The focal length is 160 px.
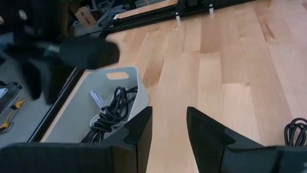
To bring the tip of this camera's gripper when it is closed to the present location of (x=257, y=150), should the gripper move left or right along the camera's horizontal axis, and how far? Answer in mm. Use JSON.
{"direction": "right", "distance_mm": 18}

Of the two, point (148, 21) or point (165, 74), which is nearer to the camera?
point (165, 74)

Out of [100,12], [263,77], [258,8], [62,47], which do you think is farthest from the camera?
[100,12]

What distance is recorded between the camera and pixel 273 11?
0.413 metres

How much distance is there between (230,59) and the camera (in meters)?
0.354

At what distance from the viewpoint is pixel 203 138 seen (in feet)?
0.251

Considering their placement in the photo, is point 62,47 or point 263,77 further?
point 263,77

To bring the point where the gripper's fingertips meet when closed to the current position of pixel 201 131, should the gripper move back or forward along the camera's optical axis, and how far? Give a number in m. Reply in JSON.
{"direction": "back", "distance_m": 0.031}

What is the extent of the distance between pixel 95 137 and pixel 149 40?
355 millimetres

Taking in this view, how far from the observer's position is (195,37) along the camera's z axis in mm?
452

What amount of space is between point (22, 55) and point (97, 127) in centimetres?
18.5

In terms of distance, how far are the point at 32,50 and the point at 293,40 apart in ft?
1.512

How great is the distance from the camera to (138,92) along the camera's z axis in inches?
11.78

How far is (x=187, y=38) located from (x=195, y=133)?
0.416 m

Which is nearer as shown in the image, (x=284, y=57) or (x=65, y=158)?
(x=65, y=158)

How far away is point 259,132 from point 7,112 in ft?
7.793

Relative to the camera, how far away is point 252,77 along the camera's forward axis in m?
0.305

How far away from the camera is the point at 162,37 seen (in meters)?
0.511

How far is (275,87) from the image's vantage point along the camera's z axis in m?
0.275

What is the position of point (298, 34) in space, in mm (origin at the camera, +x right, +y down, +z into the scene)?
(314, -117, 336)

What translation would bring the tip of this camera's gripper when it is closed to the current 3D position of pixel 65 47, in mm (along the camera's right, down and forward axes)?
(-97, -59, 40)

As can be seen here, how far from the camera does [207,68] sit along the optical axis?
0.358 meters

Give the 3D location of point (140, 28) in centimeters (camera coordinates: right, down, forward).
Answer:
(-5.7, -23.4, 60.6)

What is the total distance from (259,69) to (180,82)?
0.162 m

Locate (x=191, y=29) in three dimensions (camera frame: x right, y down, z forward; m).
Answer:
(0.113, -0.183, 0.484)

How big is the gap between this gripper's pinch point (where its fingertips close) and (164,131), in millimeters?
199

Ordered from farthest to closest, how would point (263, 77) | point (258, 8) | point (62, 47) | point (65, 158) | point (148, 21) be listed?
1. point (148, 21)
2. point (258, 8)
3. point (263, 77)
4. point (62, 47)
5. point (65, 158)
